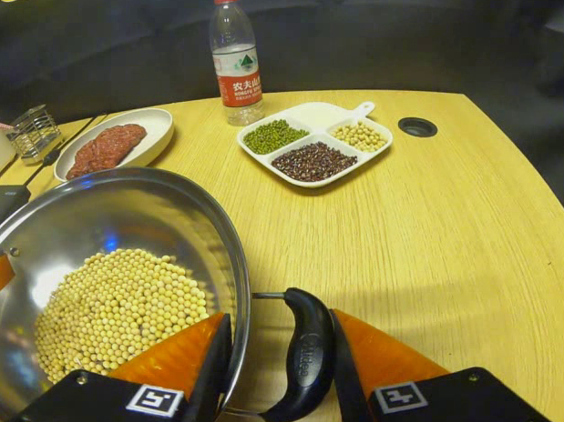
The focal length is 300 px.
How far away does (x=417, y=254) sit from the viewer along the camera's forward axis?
0.22m

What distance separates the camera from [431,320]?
0.568 feet

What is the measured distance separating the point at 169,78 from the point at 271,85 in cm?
20.3

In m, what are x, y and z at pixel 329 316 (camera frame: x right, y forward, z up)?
(0.023, 0.134, -0.059)

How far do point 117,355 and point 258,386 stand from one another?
0.335 ft

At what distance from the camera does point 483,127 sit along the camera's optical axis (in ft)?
1.11

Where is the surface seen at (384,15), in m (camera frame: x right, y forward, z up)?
(0.168, 0.347, 0.354)

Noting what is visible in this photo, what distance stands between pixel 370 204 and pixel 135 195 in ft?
0.68

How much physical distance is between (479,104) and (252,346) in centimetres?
56.6

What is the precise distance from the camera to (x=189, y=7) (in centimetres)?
37.1

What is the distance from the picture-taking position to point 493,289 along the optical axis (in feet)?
0.58

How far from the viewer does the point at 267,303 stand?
0.20 m

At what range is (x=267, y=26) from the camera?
1.291 ft

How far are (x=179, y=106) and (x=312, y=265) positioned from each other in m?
0.45

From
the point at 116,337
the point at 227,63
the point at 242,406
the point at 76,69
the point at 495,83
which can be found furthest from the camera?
the point at 76,69

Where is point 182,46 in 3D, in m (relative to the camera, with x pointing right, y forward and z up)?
(-0.179, 0.430, 0.337)

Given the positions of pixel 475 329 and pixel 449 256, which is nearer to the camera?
pixel 475 329

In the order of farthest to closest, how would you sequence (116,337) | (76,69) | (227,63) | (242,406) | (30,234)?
(76,69) > (227,63) > (30,234) > (116,337) > (242,406)

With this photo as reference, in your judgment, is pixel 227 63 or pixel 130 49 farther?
pixel 130 49

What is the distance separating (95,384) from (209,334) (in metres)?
0.06

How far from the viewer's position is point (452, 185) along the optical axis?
266 mm

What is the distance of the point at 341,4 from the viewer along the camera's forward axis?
34.7 cm

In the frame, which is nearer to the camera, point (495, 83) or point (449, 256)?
point (449, 256)
